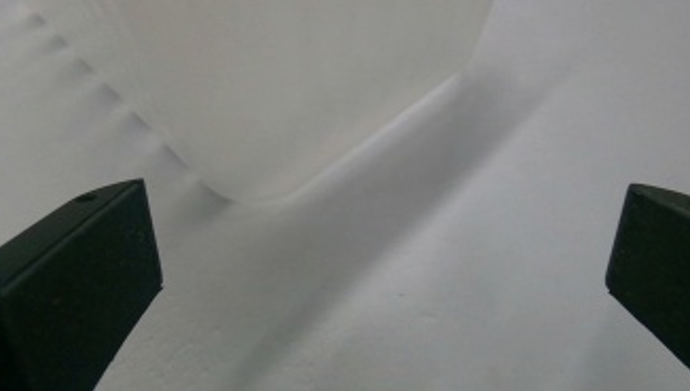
Please report the distance between the lens and the translucent ribbed plastic container located at (252, 49).
A. 11.0 cm
B. 16.0 cm
C. 23.3 cm
D. 33.8 cm
Answer: A. 11.0 cm
Quick check: how far is the translucent ribbed plastic container located at (252, 49) from pixel (335, 119)?
A. 13.6 cm
B. 6.9 cm
C. 4.9 cm
D. 9.7 cm
Answer: C. 4.9 cm
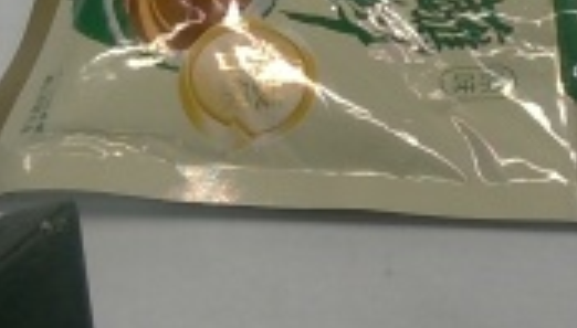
Please report the distance between the lens and pixel (356, 273).
A. 14.8 cm
B. 67.2 cm
C. 31.5 cm
D. 7.0 cm
Answer: A. 14.8 cm
Quick check: how far is the crinkled gold-and-green foil snack packet located at (392, 18) from pixel (237, 203)?
A. 2.8 cm
B. 5.8 cm
C. 12.1 cm
D. 1.3 cm
Answer: B. 5.8 cm
